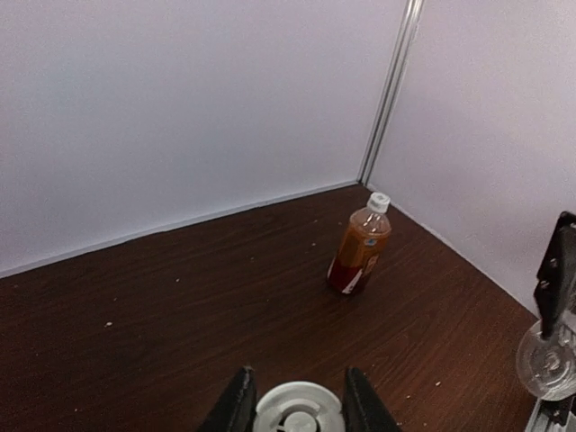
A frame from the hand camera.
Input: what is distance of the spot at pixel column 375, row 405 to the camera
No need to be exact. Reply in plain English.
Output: Around 7cm.
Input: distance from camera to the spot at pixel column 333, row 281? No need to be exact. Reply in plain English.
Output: It's about 52cm away.
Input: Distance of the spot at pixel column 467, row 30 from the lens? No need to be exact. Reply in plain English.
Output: 56cm or so.
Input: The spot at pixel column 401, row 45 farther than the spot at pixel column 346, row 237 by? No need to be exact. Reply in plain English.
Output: The spot at pixel column 401, row 45 is 22cm farther back.
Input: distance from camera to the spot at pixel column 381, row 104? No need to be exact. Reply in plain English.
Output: It's about 81cm away.
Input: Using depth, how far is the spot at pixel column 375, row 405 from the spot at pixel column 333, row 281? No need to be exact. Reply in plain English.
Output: About 46cm, straight-line.
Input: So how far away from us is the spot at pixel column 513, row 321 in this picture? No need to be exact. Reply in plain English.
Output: It's roughly 52cm from the lens.
